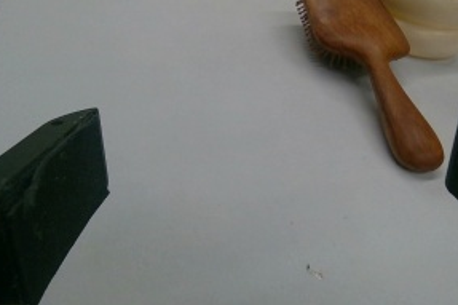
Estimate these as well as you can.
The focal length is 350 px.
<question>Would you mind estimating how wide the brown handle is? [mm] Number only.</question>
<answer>26</answer>
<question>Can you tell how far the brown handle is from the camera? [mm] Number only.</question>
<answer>215</answer>
